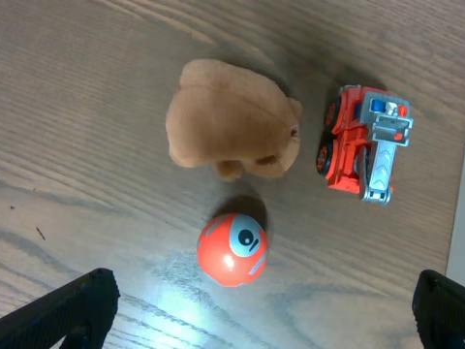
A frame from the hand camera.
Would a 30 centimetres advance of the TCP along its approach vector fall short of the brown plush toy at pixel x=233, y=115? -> No
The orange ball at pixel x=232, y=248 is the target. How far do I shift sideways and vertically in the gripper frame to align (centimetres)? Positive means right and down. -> (-2.1, 8.0)
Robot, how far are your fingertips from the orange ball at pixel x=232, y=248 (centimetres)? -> 14.2
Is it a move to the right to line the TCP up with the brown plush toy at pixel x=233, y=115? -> No
